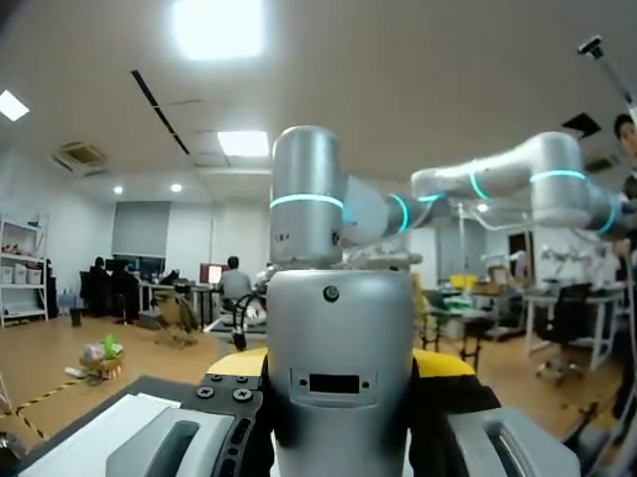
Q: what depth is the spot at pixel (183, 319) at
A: ~3.0 m
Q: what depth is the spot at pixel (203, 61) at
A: ~1.6 m
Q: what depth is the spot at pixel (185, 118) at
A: ~2.4 m
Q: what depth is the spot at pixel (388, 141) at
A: ~2.9 m
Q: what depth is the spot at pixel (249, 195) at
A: ~4.7 m
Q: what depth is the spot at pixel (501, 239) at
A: ~4.5 m
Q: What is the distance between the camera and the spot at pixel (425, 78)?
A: ~1.8 m
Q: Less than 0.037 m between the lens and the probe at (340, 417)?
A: no
